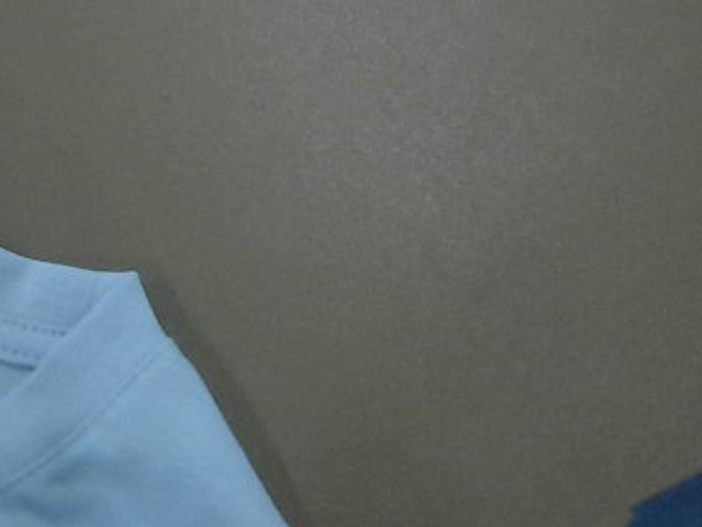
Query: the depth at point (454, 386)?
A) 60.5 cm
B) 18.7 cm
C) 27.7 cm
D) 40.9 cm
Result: B)
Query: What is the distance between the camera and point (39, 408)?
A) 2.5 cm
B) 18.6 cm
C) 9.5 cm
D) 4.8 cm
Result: B)
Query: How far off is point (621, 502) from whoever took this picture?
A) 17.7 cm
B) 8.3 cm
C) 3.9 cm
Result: A)
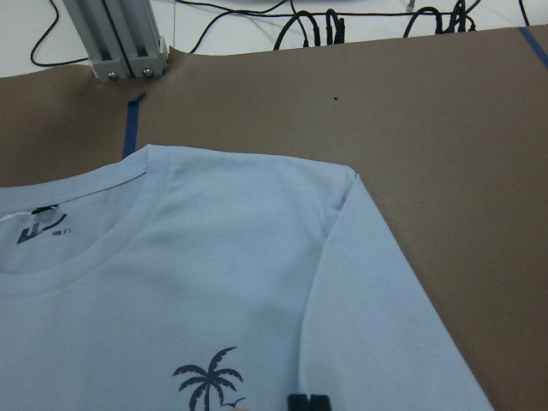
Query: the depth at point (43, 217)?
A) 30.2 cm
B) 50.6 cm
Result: A)
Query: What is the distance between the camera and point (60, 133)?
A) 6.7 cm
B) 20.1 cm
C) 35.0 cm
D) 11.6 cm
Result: C)
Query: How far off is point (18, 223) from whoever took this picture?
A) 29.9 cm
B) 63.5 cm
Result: A)
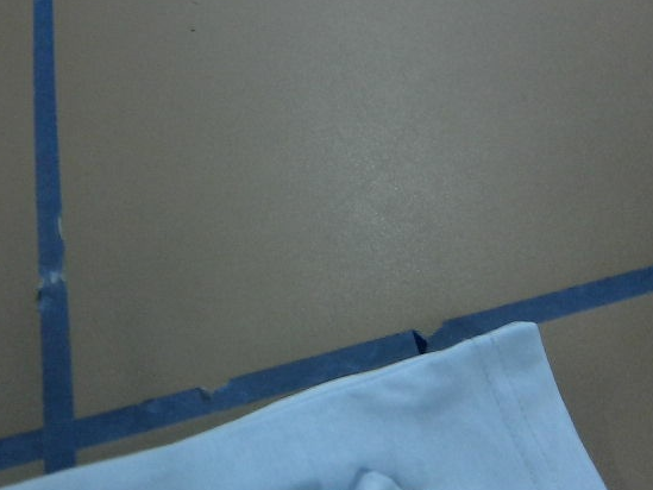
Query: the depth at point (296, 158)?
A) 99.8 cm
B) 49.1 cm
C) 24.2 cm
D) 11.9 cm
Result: C)
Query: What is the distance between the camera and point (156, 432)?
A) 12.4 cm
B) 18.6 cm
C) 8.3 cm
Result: B)
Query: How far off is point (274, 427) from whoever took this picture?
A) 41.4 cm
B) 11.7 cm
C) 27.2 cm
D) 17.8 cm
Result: D)
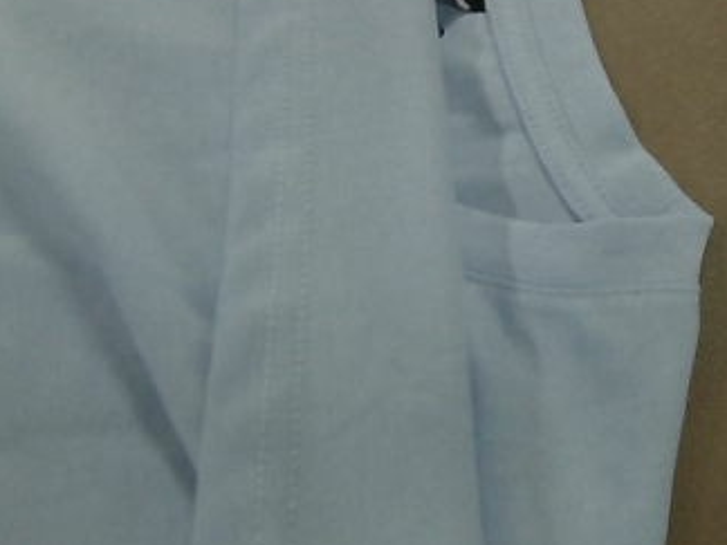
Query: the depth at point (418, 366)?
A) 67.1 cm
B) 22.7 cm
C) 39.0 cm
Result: B)
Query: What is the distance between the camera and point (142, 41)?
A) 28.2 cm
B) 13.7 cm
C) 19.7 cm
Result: A)
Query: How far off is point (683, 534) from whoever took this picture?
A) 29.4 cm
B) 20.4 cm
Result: B)
